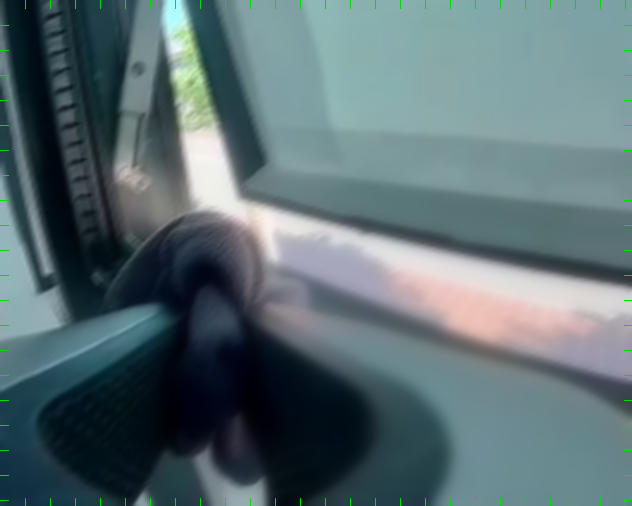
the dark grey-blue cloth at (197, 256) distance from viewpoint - 0.099 metres.
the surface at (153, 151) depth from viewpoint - 0.307 metres.
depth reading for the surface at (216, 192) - 0.376 metres.
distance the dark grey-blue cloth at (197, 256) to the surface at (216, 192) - 0.294 metres.
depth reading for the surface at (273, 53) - 0.287 metres.
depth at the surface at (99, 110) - 0.234 metres.
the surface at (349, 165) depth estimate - 0.312 metres.
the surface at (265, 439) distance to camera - 0.109 metres.
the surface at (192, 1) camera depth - 0.252 metres.
